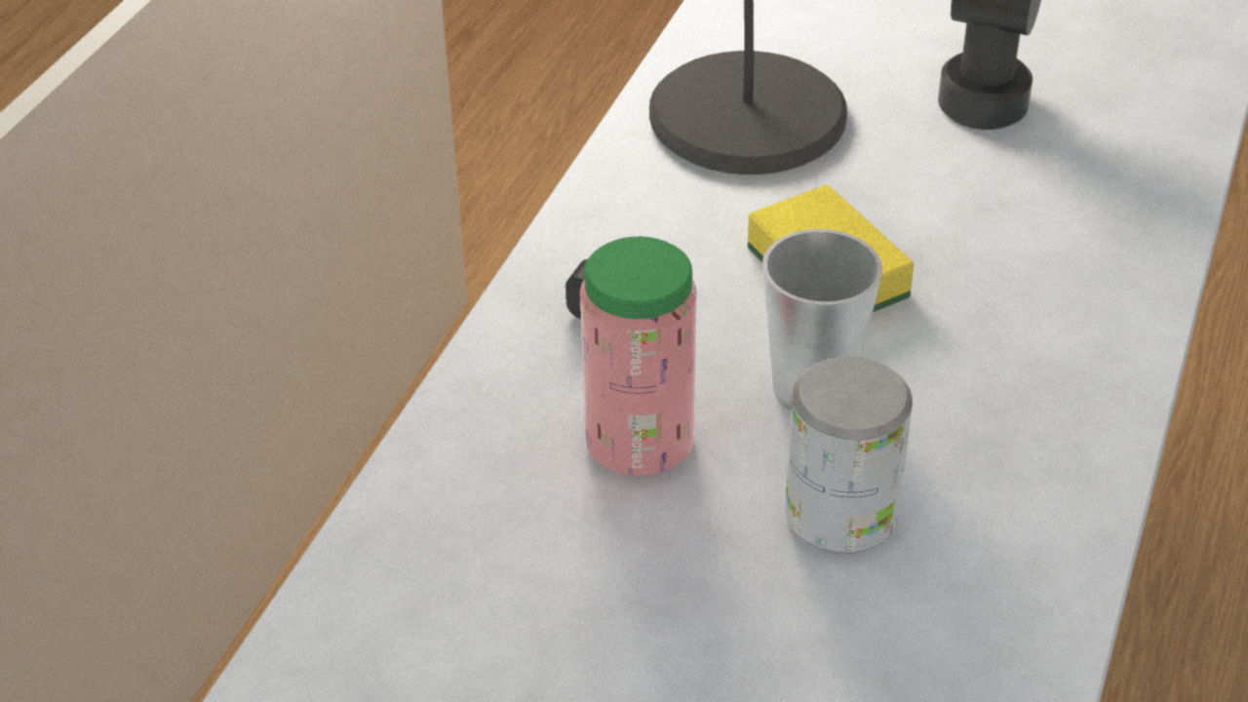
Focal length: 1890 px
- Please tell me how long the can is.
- That's around 0.126 meters.
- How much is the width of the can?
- 0.071 meters or so.
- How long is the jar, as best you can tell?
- Approximately 0.163 meters.
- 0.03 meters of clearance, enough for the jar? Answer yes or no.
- No.
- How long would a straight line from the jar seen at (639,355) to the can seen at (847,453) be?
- ~0.145 meters
